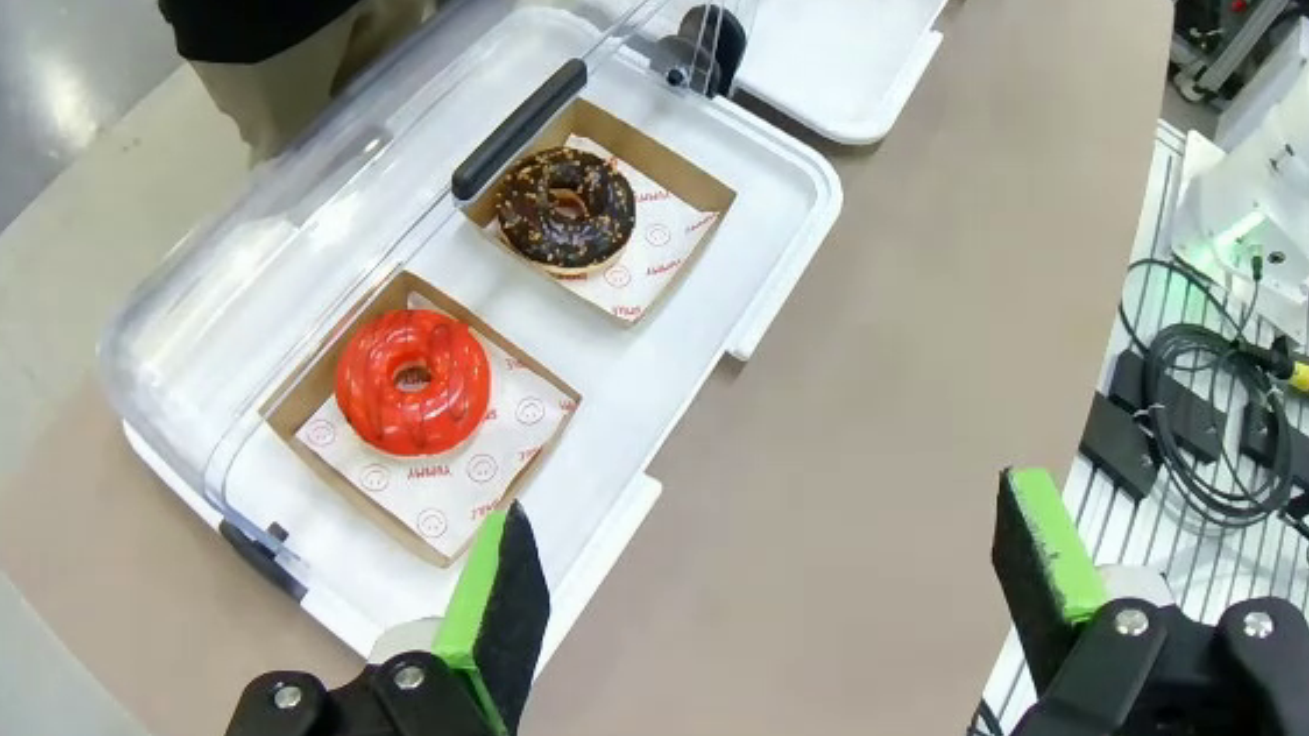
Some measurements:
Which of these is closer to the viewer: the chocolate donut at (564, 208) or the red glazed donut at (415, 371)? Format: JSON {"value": "red glazed donut"}
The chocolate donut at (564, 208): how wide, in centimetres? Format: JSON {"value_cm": 9.1}
